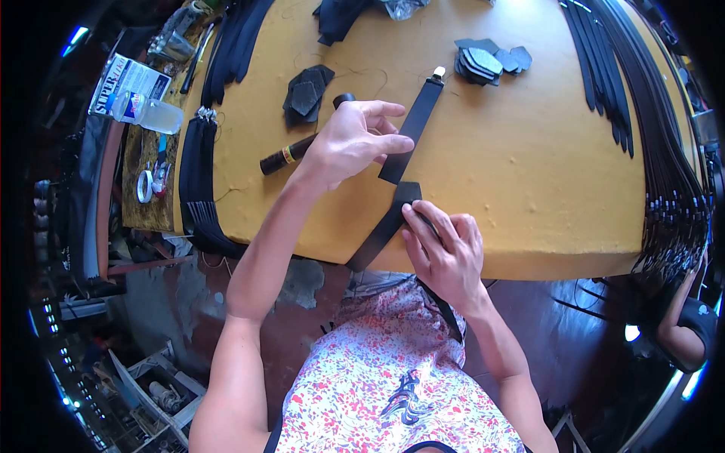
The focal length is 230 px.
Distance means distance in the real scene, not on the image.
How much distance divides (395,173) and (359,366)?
0.268 meters

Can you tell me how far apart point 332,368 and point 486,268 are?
0.255 m

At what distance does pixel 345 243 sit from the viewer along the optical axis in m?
0.328

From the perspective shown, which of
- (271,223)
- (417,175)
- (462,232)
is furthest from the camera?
(417,175)

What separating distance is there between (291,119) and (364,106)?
0.144 metres

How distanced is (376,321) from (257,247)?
270 mm

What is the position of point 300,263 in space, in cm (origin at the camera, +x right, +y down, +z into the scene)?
(-39.7, 18.9, 117.4)

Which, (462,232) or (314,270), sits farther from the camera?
(314,270)

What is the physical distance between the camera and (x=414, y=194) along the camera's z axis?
0.295 metres

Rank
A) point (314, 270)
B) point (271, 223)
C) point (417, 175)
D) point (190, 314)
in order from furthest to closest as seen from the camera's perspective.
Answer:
point (190, 314) > point (314, 270) > point (417, 175) > point (271, 223)

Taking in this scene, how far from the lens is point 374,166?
0.982 feet

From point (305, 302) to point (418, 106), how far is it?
1.177 metres

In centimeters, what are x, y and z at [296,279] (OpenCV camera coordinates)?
(-43.1, 28.5, 118.9)

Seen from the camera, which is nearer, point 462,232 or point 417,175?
point 462,232

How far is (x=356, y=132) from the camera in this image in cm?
21.1

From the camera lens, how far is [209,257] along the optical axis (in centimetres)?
123.1

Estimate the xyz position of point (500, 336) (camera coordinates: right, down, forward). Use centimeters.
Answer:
(19.7, 17.1, 29.8)

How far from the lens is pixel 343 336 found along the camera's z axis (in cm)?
36.6

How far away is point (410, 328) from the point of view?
1.337 ft

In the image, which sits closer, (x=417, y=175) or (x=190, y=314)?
(x=417, y=175)

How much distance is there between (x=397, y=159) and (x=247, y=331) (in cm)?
28.7

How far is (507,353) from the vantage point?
0.297 m

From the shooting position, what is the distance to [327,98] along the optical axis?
294 mm
